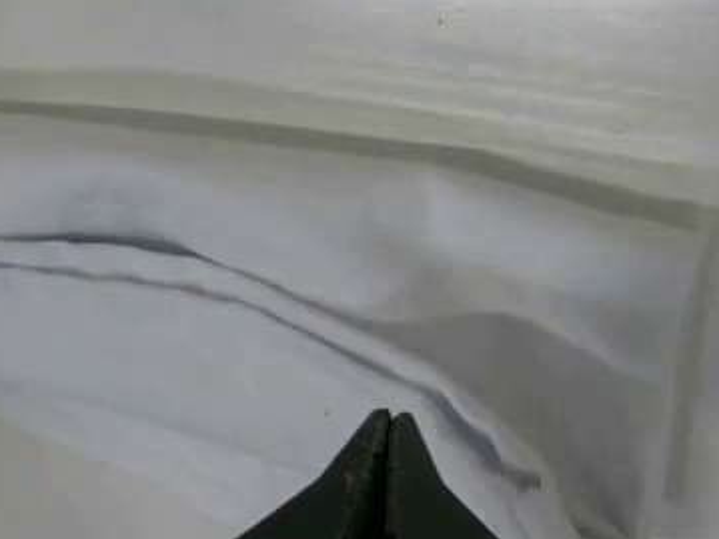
**Which is further into the scene, the clothing at (265, 313) or the surface at (101, 353)?**
the surface at (101, 353)

**Looking at this photo, what's the depth of the surface at (373, 177) in cm?**
around 20.6 centimeters

**quick q: the surface at (677, 361) under 8 centimeters from the cam?**
no

